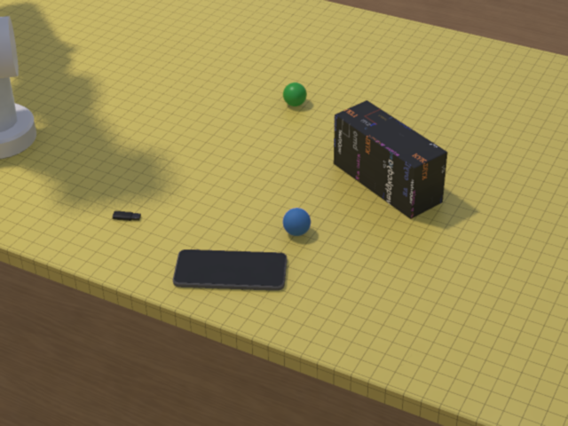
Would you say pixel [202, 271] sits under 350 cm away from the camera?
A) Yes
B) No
A)
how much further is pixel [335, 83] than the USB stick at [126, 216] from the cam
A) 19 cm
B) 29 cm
B)
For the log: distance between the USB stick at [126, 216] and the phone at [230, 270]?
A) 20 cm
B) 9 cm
A)
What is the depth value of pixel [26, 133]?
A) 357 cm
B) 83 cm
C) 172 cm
C)
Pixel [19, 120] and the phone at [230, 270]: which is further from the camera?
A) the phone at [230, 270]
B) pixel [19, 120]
B)
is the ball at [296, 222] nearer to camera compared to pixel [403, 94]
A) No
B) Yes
B)
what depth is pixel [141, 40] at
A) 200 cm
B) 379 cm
A)
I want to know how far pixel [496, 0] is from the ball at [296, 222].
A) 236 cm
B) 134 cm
A)
